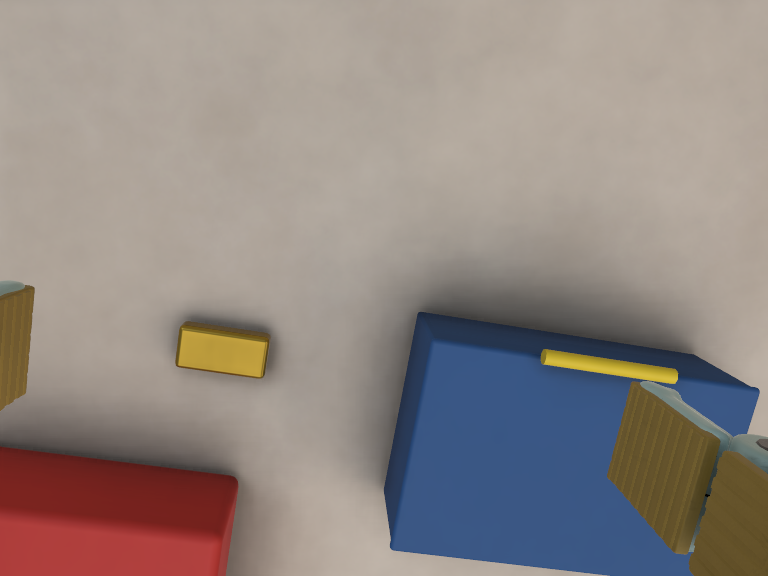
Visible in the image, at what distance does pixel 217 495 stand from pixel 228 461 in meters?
0.031

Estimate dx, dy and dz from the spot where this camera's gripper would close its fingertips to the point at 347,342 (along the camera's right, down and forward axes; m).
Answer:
(-0.008, 0.004, 0.202)

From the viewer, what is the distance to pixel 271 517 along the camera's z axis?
0.419 metres

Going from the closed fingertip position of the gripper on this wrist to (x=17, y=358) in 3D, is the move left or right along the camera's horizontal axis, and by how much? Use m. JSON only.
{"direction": "left", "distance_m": 0.087}

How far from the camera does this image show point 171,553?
343mm

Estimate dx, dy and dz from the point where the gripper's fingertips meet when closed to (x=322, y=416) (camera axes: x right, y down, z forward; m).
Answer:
(-0.024, 0.050, 0.210)

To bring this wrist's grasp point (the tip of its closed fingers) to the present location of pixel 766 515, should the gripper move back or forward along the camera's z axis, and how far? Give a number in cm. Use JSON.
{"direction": "back", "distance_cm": 5.9}

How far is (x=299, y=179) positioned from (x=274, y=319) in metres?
0.084

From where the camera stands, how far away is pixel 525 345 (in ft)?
1.180

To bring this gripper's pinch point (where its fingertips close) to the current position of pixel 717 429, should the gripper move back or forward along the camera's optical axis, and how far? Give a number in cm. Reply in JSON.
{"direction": "back", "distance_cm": 3.1}

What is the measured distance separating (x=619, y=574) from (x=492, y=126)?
264 millimetres

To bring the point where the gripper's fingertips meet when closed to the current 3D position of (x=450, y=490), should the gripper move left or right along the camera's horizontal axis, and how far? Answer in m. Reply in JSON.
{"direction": "right", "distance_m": 0.050}

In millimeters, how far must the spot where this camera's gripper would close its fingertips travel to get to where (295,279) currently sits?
198

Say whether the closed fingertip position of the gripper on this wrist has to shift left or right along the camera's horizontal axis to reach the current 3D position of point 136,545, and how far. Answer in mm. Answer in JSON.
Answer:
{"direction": "left", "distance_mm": 114}

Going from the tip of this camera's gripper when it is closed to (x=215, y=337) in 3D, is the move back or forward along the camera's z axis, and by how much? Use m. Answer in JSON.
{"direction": "forward", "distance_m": 0.181}

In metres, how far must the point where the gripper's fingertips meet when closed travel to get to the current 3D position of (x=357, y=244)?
0.198

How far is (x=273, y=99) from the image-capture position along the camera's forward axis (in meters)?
0.367

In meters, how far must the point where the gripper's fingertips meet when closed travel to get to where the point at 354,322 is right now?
0.200

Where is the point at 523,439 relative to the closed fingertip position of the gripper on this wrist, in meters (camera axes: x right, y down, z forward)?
(0.088, 0.051, 0.152)

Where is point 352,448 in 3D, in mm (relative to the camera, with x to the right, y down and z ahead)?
(-20, 101, 413)
